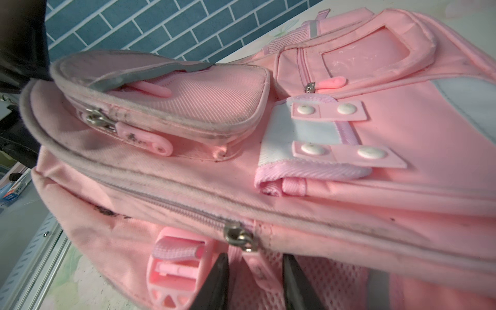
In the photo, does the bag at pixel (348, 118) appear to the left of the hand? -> no
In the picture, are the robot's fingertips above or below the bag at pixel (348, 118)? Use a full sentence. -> In the picture, the robot's fingertips are below the bag at pixel (348, 118).
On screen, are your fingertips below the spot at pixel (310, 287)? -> No.
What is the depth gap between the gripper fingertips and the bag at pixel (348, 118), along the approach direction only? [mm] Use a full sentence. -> In the pointing direction, the distance still to close between the jaws and the bag at pixel (348, 118) is 74 mm.
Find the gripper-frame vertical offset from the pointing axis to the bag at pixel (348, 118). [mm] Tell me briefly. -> You'd move 54 mm up.
